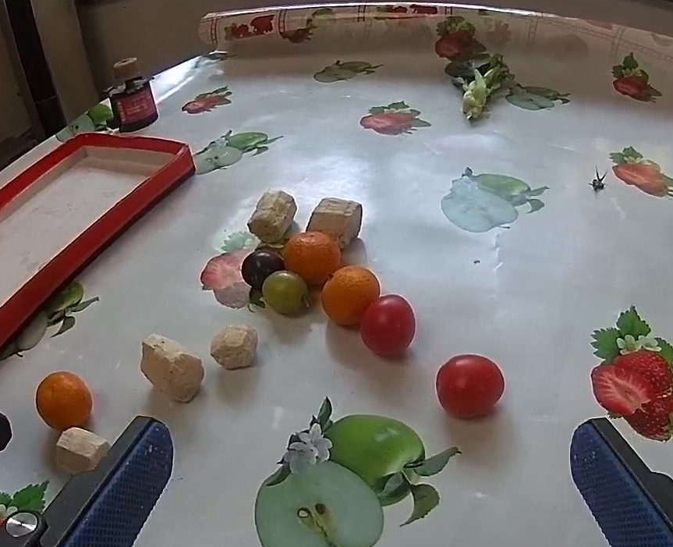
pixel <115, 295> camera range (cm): 33.0
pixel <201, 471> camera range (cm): 22.3
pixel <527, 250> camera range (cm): 32.2
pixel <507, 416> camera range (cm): 22.9
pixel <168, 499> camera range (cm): 21.1
